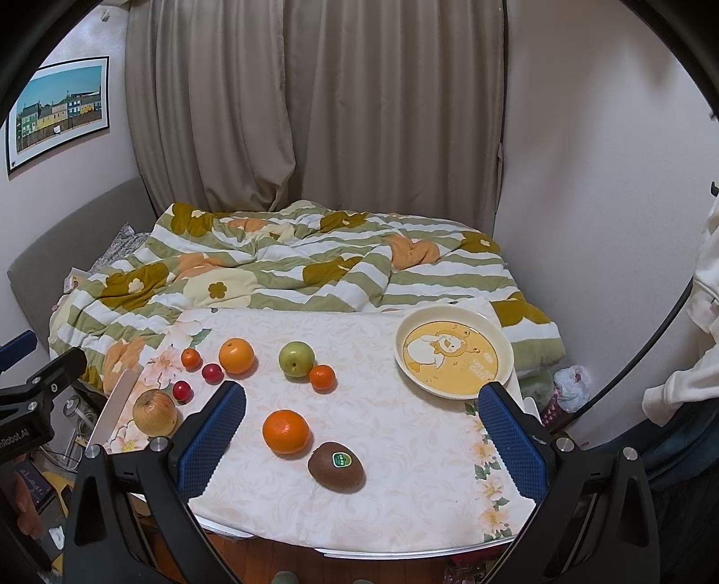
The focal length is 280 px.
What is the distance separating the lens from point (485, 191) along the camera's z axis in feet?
4.374

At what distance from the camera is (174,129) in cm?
107.7

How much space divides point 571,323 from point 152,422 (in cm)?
113.4

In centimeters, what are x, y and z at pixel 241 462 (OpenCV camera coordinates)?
(-15.3, 20.1, 29.3)

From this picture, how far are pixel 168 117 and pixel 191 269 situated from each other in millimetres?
1053

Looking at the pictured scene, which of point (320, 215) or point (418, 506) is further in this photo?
point (320, 215)

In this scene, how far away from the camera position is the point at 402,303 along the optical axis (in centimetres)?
84.3

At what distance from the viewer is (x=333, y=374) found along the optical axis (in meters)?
0.385

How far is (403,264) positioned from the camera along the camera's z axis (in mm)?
1001

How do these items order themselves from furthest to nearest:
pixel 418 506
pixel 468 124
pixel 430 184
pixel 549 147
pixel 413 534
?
pixel 430 184 → pixel 468 124 → pixel 549 147 → pixel 418 506 → pixel 413 534

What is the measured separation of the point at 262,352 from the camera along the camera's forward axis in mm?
445

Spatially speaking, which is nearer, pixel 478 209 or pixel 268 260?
pixel 268 260

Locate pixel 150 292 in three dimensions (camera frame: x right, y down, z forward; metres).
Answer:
(-0.838, -0.057, 0.872)

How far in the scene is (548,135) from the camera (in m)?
0.747

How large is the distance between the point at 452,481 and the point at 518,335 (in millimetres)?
458

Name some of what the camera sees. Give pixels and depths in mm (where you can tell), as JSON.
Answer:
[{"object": "white sleeve", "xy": [703, 301]}, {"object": "cream plate", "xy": [454, 352], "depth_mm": 439}, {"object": "brown kiwi", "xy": [336, 466], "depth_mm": 264}]

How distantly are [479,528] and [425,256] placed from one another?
3.078ft

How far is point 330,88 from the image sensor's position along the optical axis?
42.10 inches
